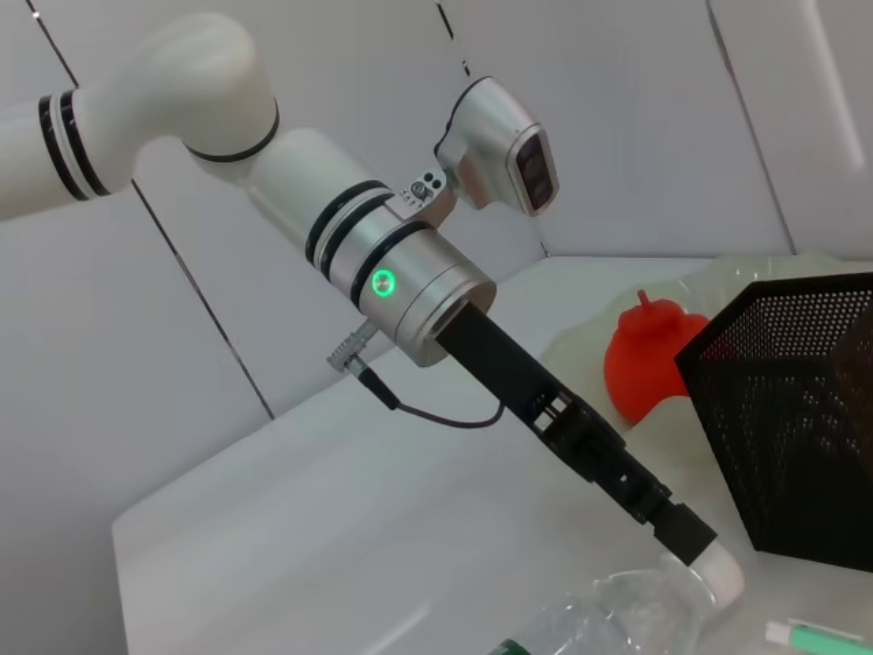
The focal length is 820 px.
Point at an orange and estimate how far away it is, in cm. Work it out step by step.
Location: (654, 360)
Edges: (629, 422), (672, 301)
Size in pixels = sqrt((672 - 629)**2 + (422 - 301)**2) = 128 px
Real size ~ 8.4 cm
Depth = focal length * real size / size in pixels = 820 * 8.4 / 128 = 53.8 cm
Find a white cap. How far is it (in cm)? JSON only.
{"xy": [712, 569], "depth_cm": 35.1}
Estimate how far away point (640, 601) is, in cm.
36.4
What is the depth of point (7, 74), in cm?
80.6
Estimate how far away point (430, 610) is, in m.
0.473
